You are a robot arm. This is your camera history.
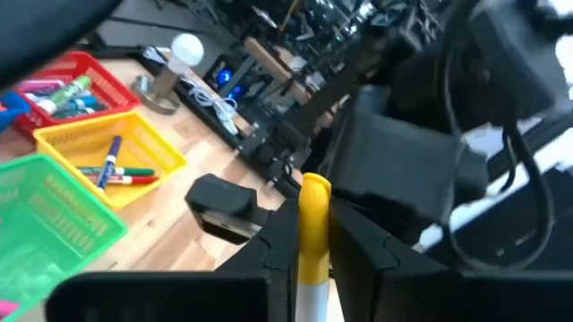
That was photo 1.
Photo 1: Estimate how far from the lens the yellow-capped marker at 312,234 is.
approximately 9.4 cm
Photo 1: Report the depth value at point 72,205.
approximately 28.5 cm
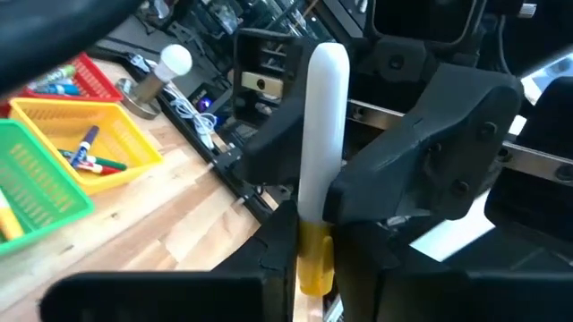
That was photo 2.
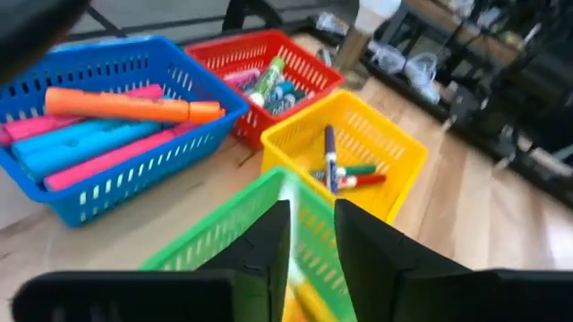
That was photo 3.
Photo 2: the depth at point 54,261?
approximately 27.2 cm
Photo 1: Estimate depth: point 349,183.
approximately 10.4 cm
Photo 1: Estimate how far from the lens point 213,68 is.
approximately 244.2 cm
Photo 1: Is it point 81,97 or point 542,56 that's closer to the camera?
point 542,56
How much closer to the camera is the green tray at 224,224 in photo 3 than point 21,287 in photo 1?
7.3 cm
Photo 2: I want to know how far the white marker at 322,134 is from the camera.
approximately 8.4 cm
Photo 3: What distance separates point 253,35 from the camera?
approximately 33.5 cm
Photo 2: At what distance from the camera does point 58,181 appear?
approximately 27.3 cm
